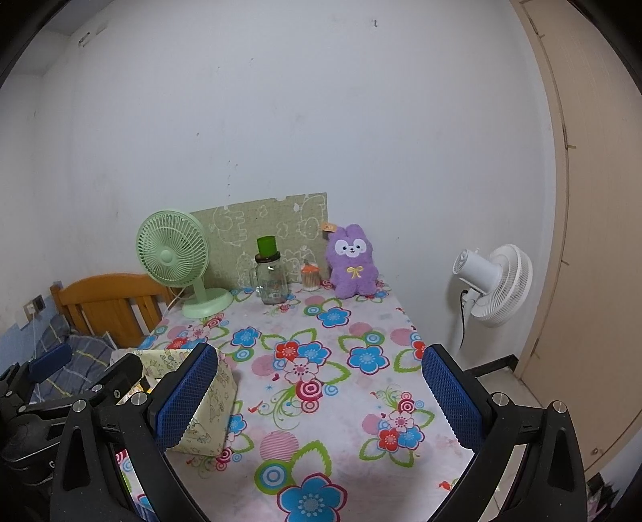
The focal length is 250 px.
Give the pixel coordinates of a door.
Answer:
(582, 241)

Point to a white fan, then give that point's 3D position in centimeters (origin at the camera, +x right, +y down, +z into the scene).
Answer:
(494,285), at (55.2, 3.3, 63.8)

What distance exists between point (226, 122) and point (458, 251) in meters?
0.90

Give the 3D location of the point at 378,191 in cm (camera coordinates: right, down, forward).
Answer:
(18.7, -26.0, 72.5)

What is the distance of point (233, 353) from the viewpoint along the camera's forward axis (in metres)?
0.50

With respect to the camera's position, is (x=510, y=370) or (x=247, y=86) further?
(x=510, y=370)

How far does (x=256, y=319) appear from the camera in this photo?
62.5 centimetres

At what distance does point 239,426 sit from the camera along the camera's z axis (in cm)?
32.2

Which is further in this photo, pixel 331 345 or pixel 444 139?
pixel 444 139

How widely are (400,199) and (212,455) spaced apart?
2.632 ft

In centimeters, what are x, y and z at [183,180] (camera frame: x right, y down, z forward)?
(-44.0, -31.0, 67.6)

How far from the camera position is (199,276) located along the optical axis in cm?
60.8

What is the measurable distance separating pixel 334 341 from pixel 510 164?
929mm

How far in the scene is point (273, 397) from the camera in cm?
38.2

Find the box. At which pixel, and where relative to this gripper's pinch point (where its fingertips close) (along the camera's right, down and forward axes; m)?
(213,414), offset (-0.144, 0.151, 0.146)

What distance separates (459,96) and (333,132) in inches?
19.28

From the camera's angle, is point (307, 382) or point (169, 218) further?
point (169, 218)

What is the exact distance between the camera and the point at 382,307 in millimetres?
618

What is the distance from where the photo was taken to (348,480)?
231mm

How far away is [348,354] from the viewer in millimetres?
472
